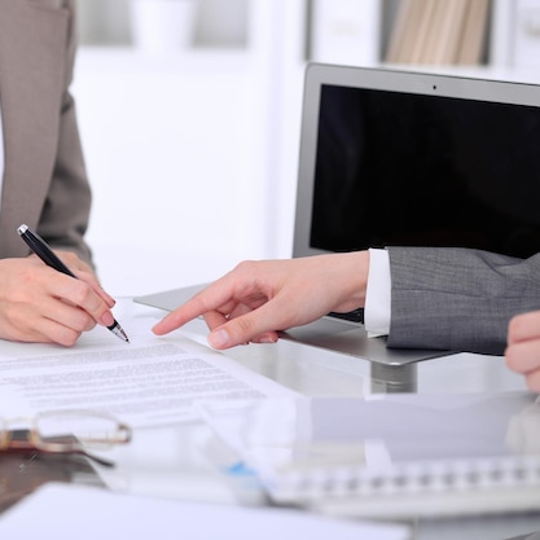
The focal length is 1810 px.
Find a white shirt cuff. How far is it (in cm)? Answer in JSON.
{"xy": [378, 294], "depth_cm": 128.1}
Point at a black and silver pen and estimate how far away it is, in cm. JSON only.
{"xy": [57, 266], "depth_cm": 131.7}
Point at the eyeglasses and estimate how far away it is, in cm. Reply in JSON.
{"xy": [21, 439], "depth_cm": 106.7}
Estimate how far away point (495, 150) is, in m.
1.36
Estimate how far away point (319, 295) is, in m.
1.28
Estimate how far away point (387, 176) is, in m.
1.43
